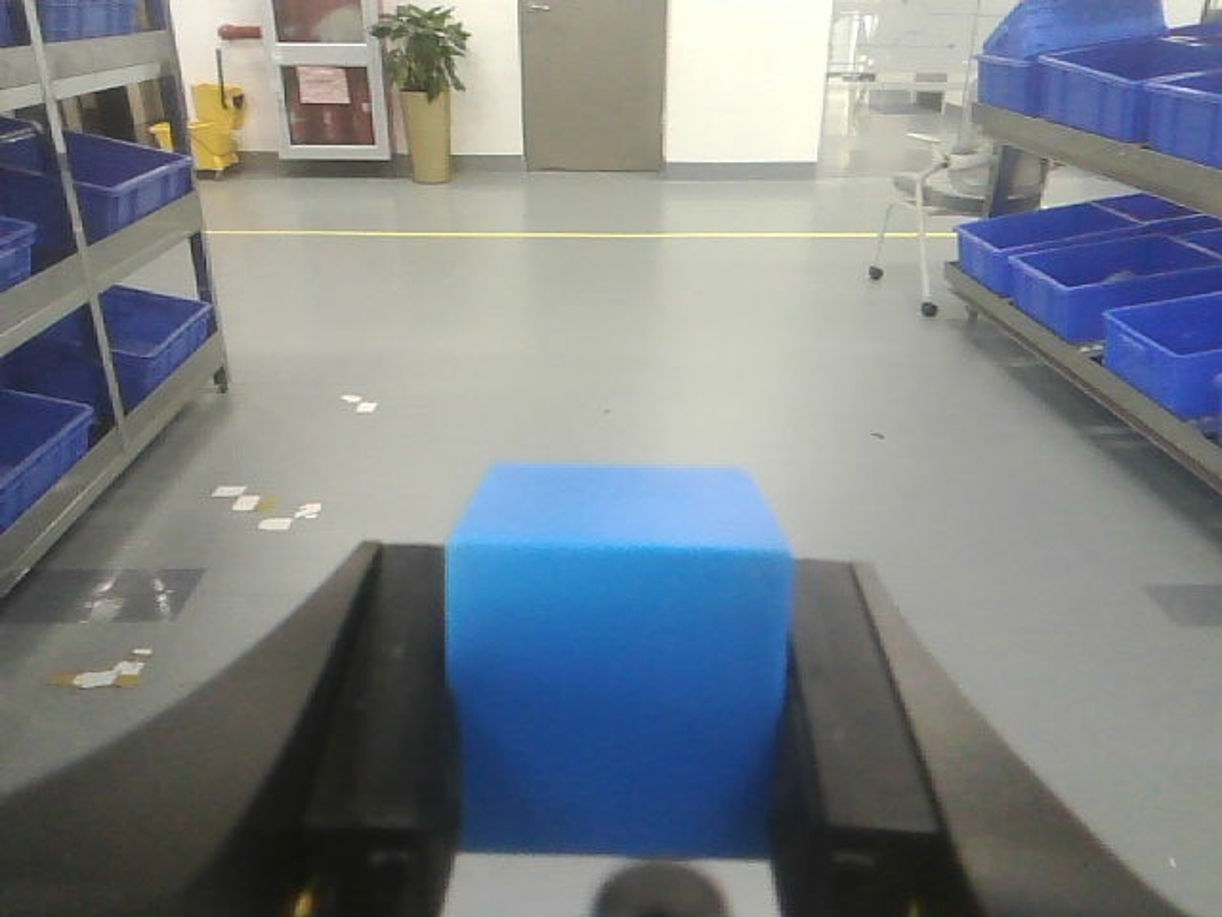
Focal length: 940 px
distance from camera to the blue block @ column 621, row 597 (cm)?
I'd say 10.0 cm.
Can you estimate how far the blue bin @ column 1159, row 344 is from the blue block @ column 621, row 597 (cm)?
That's roughly 258.5 cm.
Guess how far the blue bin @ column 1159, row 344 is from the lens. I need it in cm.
Close to 229.2 cm.
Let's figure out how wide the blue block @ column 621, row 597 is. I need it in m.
Looks like 0.034 m.
